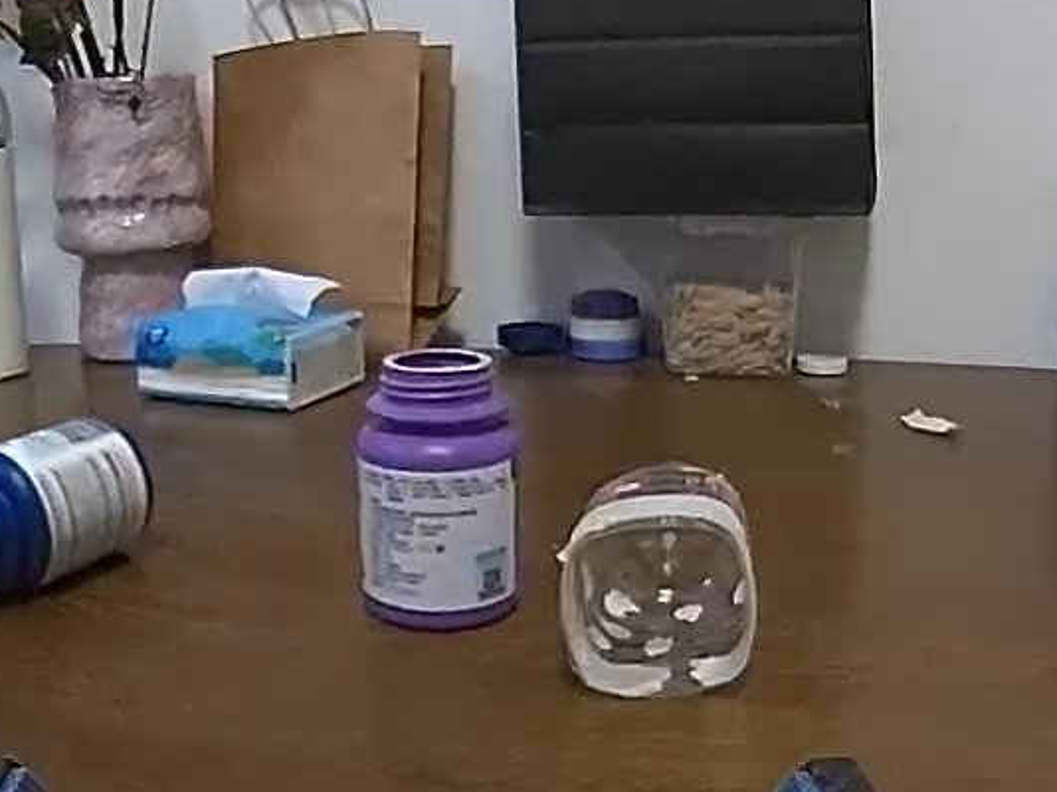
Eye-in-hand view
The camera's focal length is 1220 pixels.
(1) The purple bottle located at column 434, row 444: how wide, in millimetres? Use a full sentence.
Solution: The width across the purple bottle located at column 434, row 444 works out to 57 mm.
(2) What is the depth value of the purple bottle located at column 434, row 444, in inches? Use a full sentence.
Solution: The estimated depth of the purple bottle located at column 434, row 444 from the camera is 17.7 in.
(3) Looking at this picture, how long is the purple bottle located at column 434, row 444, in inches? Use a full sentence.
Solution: The actual length of the purple bottle located at column 434, row 444 is close to 4.2 in.
